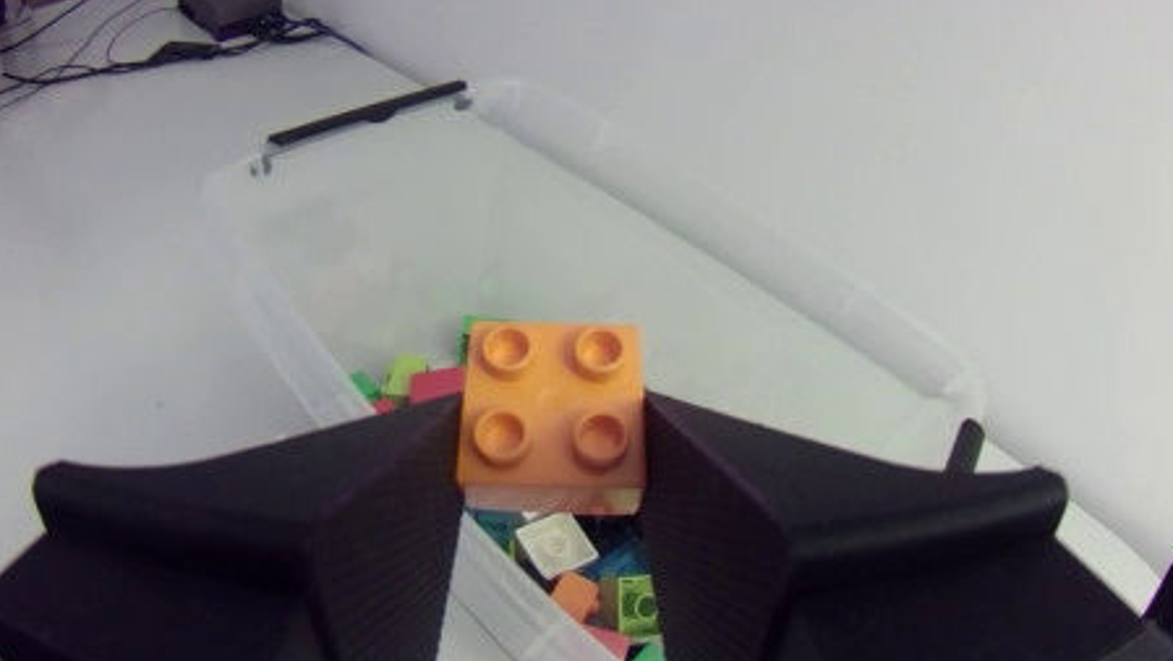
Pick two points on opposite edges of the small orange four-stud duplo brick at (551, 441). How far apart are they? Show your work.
Physical size ≈ 3.3 cm
Edge pixels: (551, 322), (551, 513)
Size in pixels = 513 - 322 = 191 px
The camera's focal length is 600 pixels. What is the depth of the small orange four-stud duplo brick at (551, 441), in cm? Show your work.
Depth = focal length × physical size / size in pixels = 600 × 3.3 / 191 = 10.4 cm
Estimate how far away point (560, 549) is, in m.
0.262
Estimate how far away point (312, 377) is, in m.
0.154
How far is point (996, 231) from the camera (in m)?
0.352
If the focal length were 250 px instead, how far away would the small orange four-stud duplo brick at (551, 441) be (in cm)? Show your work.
Depth = focal length × physical size / size in pixels = 250 × 3.3 / 191 = 4.3 cm
